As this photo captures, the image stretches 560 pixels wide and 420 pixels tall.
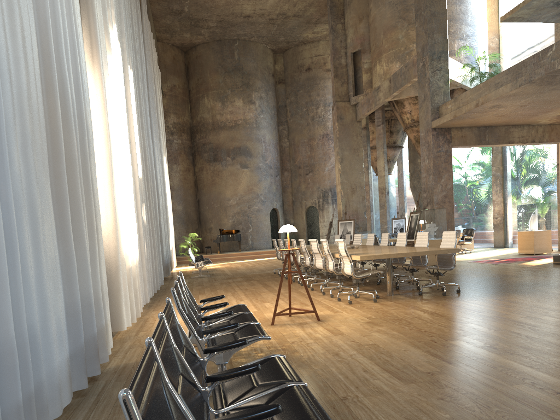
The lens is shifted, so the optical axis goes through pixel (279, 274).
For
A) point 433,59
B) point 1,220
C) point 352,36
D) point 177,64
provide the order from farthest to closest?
point 177,64, point 352,36, point 433,59, point 1,220

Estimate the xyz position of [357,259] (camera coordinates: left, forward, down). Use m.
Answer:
(-1.17, 7.20, -0.23)

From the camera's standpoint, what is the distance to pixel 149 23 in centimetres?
1635

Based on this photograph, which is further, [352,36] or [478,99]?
[352,36]

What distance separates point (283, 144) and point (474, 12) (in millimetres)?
13454

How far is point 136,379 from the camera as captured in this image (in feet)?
4.18

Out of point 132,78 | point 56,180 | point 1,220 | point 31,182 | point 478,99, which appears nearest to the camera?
point 1,220

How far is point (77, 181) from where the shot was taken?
395 cm

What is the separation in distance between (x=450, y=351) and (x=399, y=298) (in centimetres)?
339

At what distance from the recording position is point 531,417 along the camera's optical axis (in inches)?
111

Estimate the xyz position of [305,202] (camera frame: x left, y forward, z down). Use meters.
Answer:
(-1.47, 27.77, -4.18)

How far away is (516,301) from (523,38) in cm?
2172

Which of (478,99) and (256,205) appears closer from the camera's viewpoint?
(478,99)

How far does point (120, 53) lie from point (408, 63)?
10.6m

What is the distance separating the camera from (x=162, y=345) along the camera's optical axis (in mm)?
1947

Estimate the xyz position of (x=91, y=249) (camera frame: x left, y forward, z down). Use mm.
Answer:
(1728, 4409, -238)

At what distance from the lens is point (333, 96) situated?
66.8ft

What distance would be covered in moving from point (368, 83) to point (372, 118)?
2540 millimetres

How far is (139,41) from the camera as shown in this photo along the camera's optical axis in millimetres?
11620

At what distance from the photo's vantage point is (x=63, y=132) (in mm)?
3845

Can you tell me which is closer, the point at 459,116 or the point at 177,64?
the point at 459,116

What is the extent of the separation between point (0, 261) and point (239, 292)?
7.82 m

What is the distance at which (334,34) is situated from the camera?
65.7 ft
